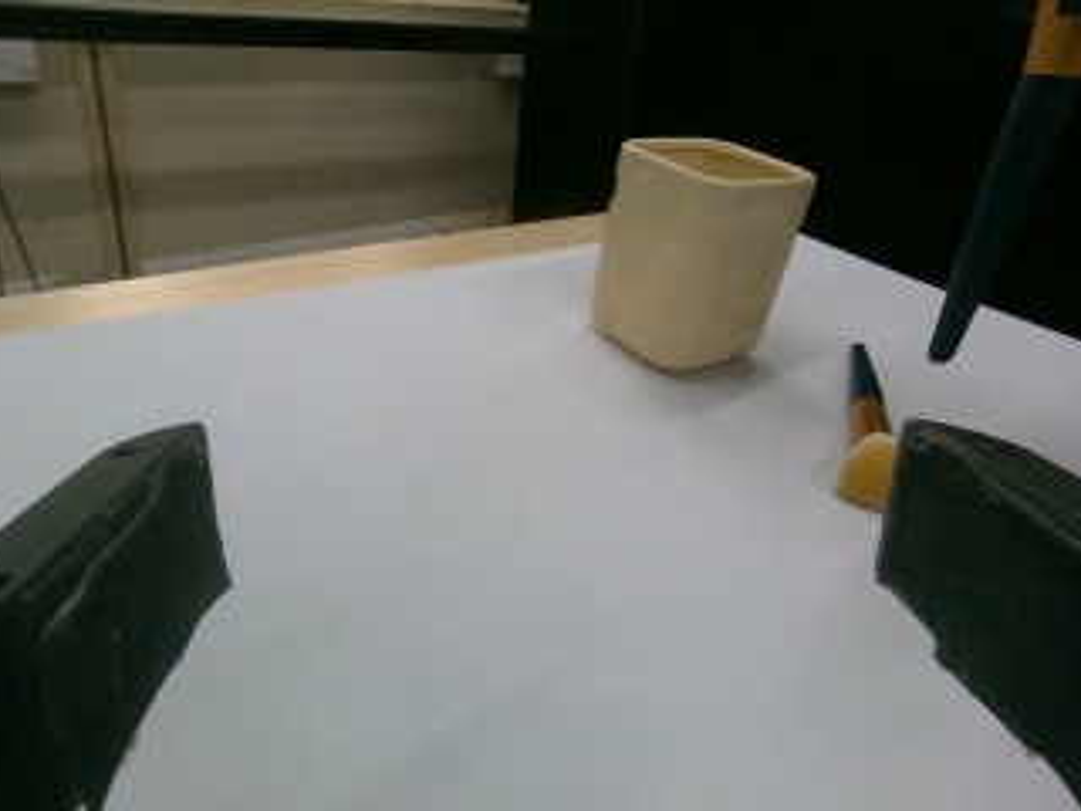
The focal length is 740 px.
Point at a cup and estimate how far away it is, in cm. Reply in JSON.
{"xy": [707, 204], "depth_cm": 34.8}
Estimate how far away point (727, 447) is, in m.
0.35
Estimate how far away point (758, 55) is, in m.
1.11
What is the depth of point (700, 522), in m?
0.30
